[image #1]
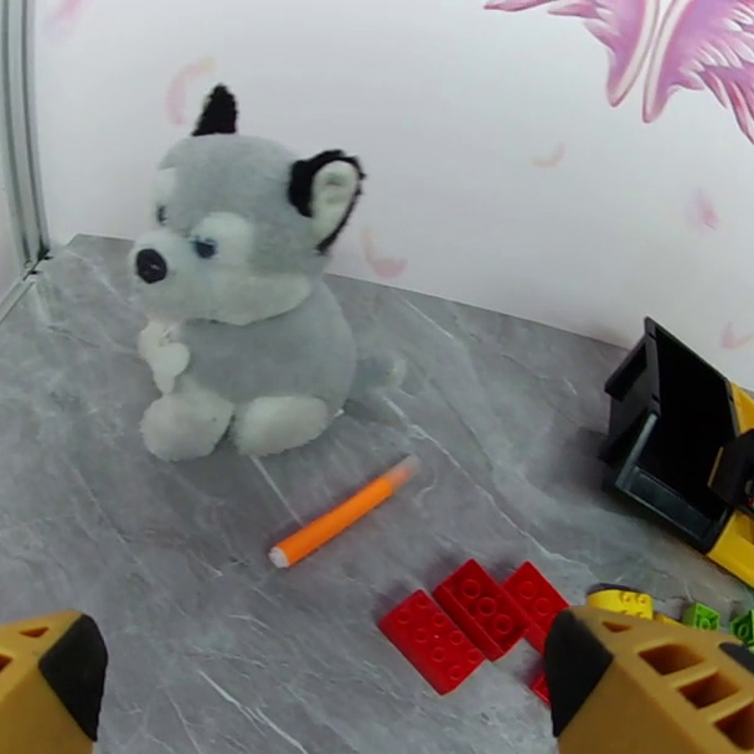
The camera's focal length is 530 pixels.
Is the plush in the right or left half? Left
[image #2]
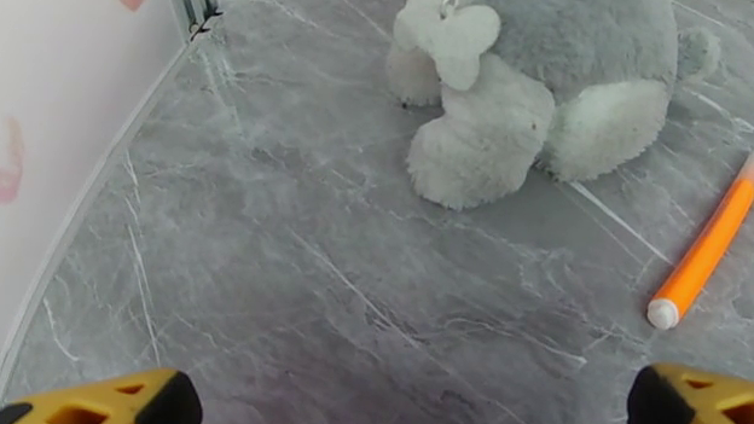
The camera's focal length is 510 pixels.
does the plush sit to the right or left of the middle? Right
